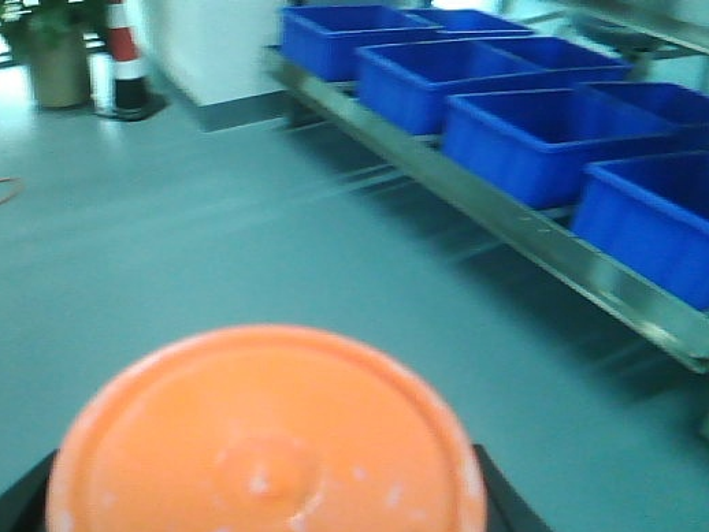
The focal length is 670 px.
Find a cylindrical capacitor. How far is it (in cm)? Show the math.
Location: (264, 480)
Edges: (48, 490), (483, 490)
Span in pixels = 483 - 48 = 435 px
True span ~ 6.3 cm
Distance = focal length * true span / span in pixels = 670 * 6.3 / 435 = 9.7 cm
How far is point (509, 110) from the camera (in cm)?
178.9
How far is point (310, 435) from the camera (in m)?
0.108
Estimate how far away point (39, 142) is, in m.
2.588
